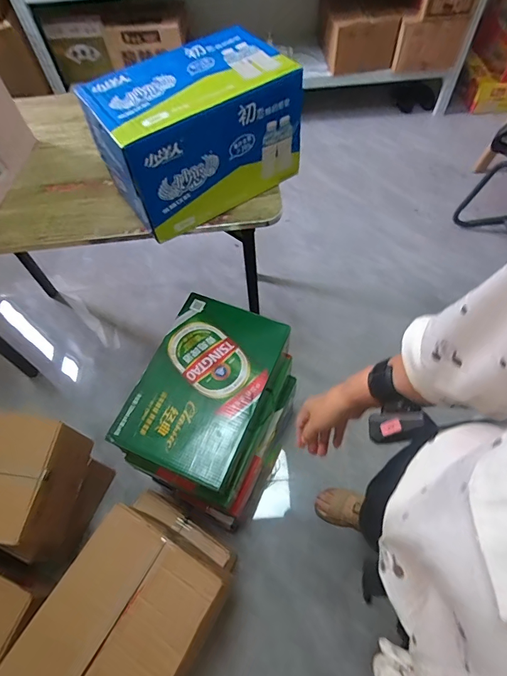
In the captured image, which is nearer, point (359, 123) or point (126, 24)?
point (126, 24)

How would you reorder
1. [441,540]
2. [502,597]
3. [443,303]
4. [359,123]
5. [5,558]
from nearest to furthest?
[502,597] < [441,540] < [5,558] < [443,303] < [359,123]

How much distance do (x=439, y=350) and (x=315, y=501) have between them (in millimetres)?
995

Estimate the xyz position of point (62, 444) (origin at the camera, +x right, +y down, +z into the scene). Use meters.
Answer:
(-0.482, 0.268, 0.996)

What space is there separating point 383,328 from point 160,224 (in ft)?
3.428

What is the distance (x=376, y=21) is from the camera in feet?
5.758

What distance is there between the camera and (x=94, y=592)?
0.802 meters

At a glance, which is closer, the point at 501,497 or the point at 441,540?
the point at 501,497

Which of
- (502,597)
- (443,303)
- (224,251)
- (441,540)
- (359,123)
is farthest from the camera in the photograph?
(359,123)

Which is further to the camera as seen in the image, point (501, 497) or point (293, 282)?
point (293, 282)

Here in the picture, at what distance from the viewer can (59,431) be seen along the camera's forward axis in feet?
3.225

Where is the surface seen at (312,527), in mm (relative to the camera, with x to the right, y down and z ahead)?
(177, 566, 1182)

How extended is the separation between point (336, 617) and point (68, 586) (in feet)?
2.346

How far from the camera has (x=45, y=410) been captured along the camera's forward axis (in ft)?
4.894

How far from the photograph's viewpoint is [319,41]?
6.800 ft

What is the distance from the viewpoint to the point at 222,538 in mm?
1203

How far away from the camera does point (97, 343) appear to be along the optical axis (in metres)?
1.997

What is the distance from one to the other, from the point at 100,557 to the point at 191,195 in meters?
0.764

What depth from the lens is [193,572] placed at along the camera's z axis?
0.783 m

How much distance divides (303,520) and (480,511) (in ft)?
3.588

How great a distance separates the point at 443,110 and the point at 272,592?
234.7 centimetres

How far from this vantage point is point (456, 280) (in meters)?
1.606

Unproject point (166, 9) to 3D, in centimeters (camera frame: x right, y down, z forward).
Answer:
(-41.1, -155.2, 186.7)
